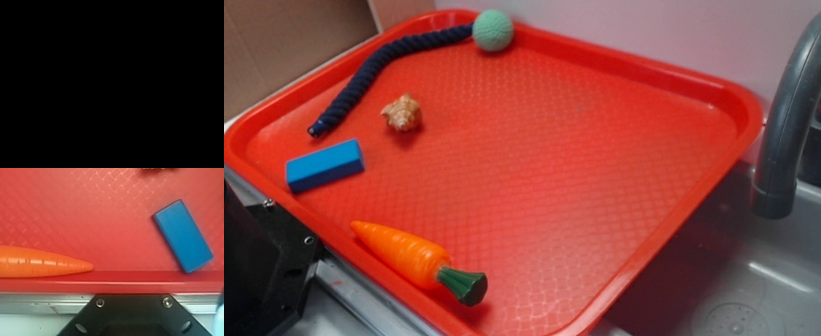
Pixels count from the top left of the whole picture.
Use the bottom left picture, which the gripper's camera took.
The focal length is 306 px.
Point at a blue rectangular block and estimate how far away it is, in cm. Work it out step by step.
Position in the image: (181, 235)
Edge pixels: (166, 206), (200, 267)
Span in the image = √((200 - 166)² + (267 - 206)²) = 70 px
Real span ≈ 6.4 cm
Distance = focal length · real span / span in the image = 306 · 6.4 / 70 = 28.0 cm
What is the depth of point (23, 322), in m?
0.28
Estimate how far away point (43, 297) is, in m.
0.28
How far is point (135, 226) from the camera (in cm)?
28.8
